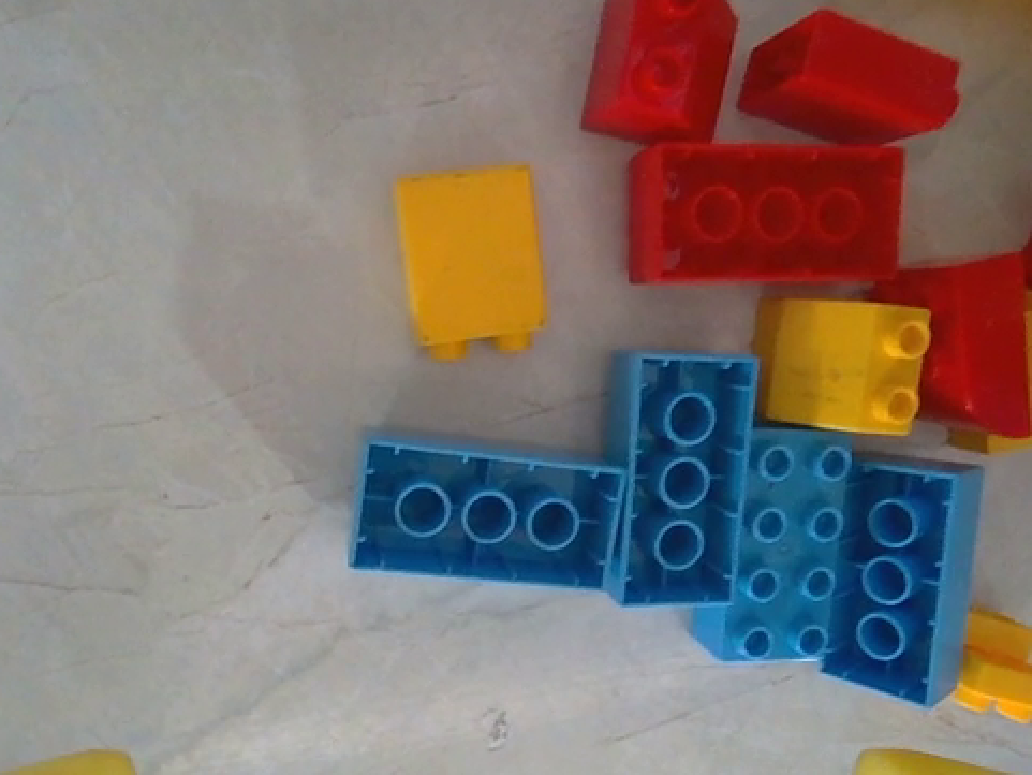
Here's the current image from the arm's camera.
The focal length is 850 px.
The depth of the studded blue brick at (679, 404) is 21.2 centimetres.
The span of the studded blue brick at (679, 404) along its longest direction is 6.3 centimetres.
For the studded blue brick at (679, 404), the width is 2.9 centimetres.
